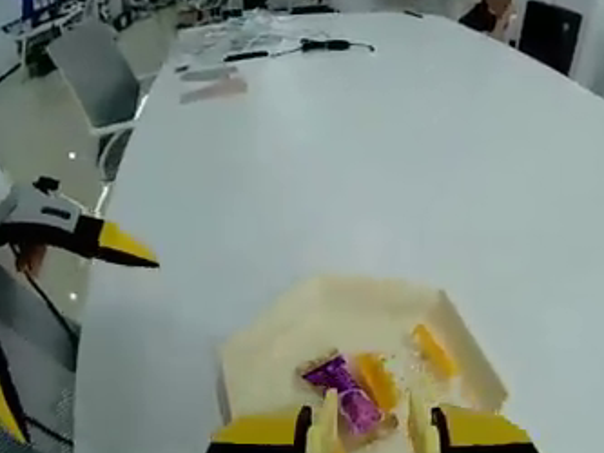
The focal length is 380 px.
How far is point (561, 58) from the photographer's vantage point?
2006 millimetres

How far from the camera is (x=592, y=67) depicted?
6.432 ft

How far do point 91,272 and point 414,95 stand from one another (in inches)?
26.05

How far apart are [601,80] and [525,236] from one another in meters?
2.697

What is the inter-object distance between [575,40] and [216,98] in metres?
2.532

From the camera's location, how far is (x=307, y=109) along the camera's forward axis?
688mm

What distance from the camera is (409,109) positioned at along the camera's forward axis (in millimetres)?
677

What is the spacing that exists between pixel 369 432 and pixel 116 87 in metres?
1.517

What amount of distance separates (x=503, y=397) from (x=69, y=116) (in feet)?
13.232

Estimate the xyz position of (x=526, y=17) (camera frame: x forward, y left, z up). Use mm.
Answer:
(2039, -1476, 1505)

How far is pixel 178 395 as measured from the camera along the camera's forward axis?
0.293 meters

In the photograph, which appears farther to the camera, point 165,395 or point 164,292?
point 164,292

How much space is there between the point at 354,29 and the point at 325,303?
116.9 cm

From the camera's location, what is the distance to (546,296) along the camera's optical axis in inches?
13.25

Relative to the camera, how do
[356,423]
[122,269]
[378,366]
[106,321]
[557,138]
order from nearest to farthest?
[356,423]
[378,366]
[106,321]
[122,269]
[557,138]

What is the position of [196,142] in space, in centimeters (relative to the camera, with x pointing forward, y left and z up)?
(61.7, 17.9, 14.0)

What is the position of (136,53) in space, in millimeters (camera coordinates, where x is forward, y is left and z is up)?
(4226, 2189, 2174)

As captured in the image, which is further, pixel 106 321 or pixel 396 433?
pixel 106 321

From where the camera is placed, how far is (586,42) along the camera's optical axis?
1.851 m

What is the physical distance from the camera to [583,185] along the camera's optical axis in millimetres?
482

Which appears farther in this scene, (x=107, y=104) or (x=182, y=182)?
(x=107, y=104)

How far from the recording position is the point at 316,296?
1.111ft

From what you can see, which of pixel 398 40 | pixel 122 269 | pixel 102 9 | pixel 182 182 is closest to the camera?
pixel 122 269
